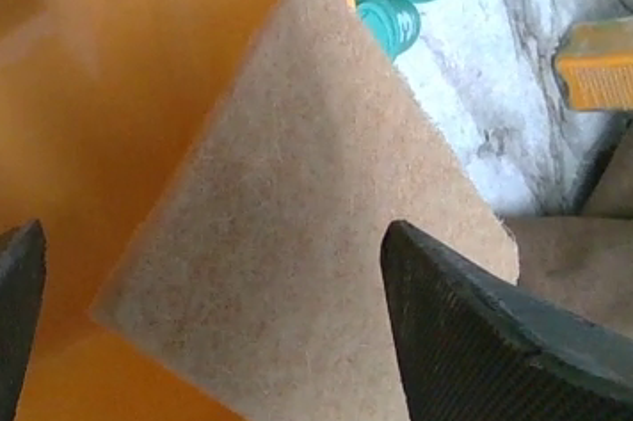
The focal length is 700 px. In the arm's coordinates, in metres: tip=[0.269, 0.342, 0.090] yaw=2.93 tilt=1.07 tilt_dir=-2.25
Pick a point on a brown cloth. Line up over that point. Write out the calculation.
Brown cloth: pixel (249, 281)
Going straight down, the gripper lands at: (197, 244)
Error right in the image ≈ 0.013 m
Error up in the image ≈ -0.008 m
Image right, in the arm's axes = (cos(yaw), sin(yaw)) = (cos(2.93), sin(2.93)) = (-0.978, 0.210)
Image up, in the arm's axes = (-sin(yaw), cos(yaw)) = (-0.210, -0.978)
Move = error right × image right + error up × image up = 0.013 × (-0.978, 0.210) + (-0.008) × (-0.210, -0.978) = (-0.011, 0.011) m
Target = tip + move = (0.269, 0.342) + (-0.011, 0.011) = (0.258, 0.353) m
Length of the move = √((-0.011)² + 0.011²) = 0.016 m
Already lined up (within 0.02 m)? 0.016 < 0.02, so yes
